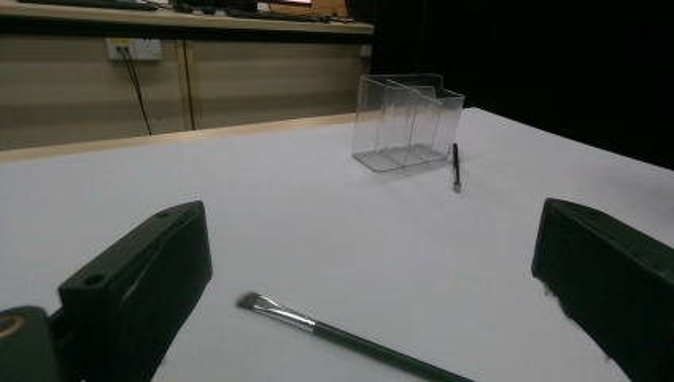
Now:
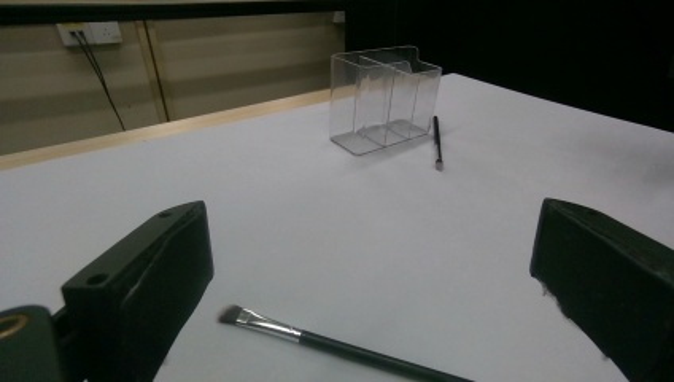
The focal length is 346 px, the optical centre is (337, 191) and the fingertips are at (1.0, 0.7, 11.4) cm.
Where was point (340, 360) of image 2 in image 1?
[351, 352]
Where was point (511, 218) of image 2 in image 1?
[524, 240]
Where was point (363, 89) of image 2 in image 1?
[387, 115]
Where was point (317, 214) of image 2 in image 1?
[335, 220]
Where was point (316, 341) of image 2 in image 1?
[329, 332]
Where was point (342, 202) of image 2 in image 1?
[360, 212]
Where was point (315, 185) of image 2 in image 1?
[335, 195]
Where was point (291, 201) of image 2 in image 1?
[311, 207]
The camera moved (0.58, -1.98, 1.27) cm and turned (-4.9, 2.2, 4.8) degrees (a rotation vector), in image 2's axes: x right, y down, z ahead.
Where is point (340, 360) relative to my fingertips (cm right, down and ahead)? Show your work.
Match in image 1: (351, 352)
Lens distortion: small
With the camera's turn undone = (351, 352) rotated by (4.9, -2.2, -4.8) degrees = (349, 316)
Parallax in y = 316 - 360 = -44 px
Pixels from centre = 316 - 191 = 125 px
Depth = (focal length * move down - pixels from centre * move ahead) / parallax = (346 * (-1.98) - 125 * 1.27) / (-44) = (-685.08 - 158.75) / (-44) = -843.83 / (-44) = 19.2 cm
Right of the camera = (x - centre x) * depth / focal length = (340 - 337) * 19.2 / 346 = 0.2 cm
Down from the camera = (y - centre y) * depth / focal length = (360 - 191) * 19.2 / 346 = 9.4 cm
From the fingertips = (right, down, depth) - fingertips = (0.2, 9.4, 19.2) - (1.0, 0.7, 11.4) = (-0.8, 8.7, 7.8) cm
Is that point where the fingertips would close? no
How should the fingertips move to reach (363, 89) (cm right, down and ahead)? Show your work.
Match in image 1: (387, 115)
Lens distortion: small
With the camera's turn undone = (387, 115) rotated by (4.9, -2.2, -4.8) degrees = (367, 80)
Parallax in y = 80 - 89 = -9 px, too small to triangulate
Depth: about 35.6 cm
Right of the camera = (x - centre x) * depth / focal length = (363 - 337) * 35.6 / 346 = 2.7 cm
Down from the camera = (y - centre y) * depth / focal length = (89 - 191) * 35.6 / 346 = -10.5 cm
From the fingertips = (right, down, depth) - fingertips = (2.7, -10.5, 35.6) - (1.0, 0.7, 11.4) = (1.7, -11.2, 24.2) cm
Is that point where the fingertips would close? no
